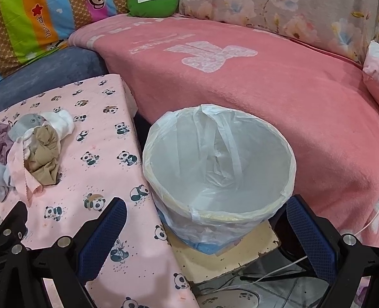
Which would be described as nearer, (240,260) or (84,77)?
(240,260)

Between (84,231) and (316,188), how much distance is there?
1.340 ft

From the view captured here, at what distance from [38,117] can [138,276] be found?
0.353 meters

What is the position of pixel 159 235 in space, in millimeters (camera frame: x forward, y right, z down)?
(231, -39, 101)

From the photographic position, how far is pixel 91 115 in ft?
1.300

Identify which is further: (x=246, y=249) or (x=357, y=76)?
(x=357, y=76)

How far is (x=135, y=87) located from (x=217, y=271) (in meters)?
0.590

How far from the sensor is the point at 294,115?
0.347 meters

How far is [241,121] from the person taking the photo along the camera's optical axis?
1.265 feet

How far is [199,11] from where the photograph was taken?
0.992m

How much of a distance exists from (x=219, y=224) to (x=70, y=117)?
0.337 m

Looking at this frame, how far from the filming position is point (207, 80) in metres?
0.427

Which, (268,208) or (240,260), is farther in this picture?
(240,260)

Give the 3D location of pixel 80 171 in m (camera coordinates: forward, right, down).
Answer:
(0.292, -0.181, 0.031)

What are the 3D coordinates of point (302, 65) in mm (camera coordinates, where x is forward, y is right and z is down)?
(519, 360, -286)

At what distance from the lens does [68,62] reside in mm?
693

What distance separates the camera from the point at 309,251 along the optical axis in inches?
2.94

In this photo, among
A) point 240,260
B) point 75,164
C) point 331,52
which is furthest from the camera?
point 331,52

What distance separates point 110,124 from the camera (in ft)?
1.225

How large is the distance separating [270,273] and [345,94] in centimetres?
82.0

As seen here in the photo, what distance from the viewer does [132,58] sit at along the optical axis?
0.551 m

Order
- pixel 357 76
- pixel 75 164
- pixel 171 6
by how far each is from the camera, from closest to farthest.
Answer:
pixel 75 164
pixel 357 76
pixel 171 6

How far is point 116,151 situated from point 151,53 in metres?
0.363
